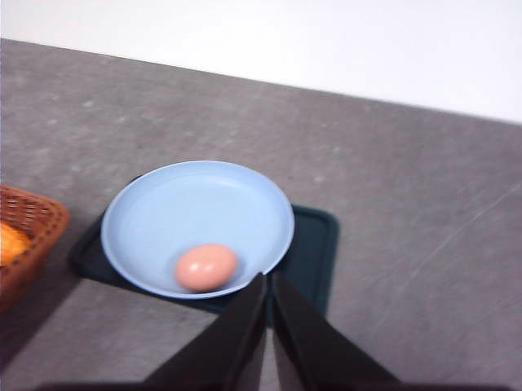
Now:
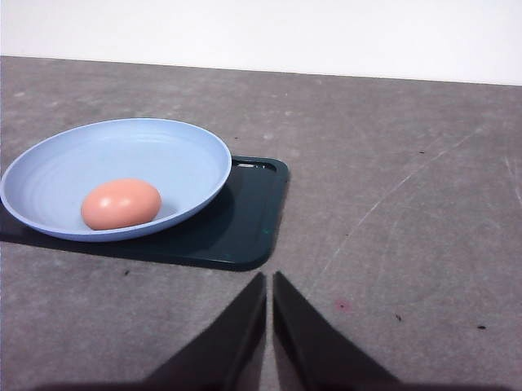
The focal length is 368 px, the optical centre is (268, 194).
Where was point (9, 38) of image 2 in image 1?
[70, 31]
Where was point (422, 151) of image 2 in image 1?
[460, 211]
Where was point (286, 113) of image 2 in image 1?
[336, 150]
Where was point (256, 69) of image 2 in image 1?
[306, 87]
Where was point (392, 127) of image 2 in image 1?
[434, 177]
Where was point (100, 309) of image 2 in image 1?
hidden
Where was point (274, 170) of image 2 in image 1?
[326, 225]
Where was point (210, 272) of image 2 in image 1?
hidden
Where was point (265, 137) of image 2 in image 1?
[316, 179]
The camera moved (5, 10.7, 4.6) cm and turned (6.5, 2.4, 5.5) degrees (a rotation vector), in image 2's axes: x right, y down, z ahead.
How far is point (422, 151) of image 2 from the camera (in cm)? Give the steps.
In image 1: (460, 211)
Lens distortion: small
With the camera's turn undone = (460, 211) rotated by (-6.5, -2.4, -5.5) degrees = (445, 235)
Parallax in y = 235 − 151 = 84 px
Pixels from centre = 235 − 194 = 41 px
Depth = (focal length × move down − pixels from centre × move ahead) / parallax = (368 × 10.7 − 41 × 4.6) / 84 = (3937.6 − 188.6) / 84 = 3749 / 84 = 44.6 cm
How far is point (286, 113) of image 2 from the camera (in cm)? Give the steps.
In image 1: (336, 150)
Lens distortion: small
With the camera's turn undone = (336, 150) rotated by (-6.5, -2.4, -5.5) degrees = (317, 187)
Parallax in y = 187 − 113 = 74 px
Pixels from centre = 187 − 194 = -7 px
Depth = (focal length × move down − pixels from centre × move ahead) / parallax = (368 × 10.7 − (-7) × 4.6) / 74 = (3937.6 − (-32.2)) / 74 = 3969.8 / 74 = 53.6 cm
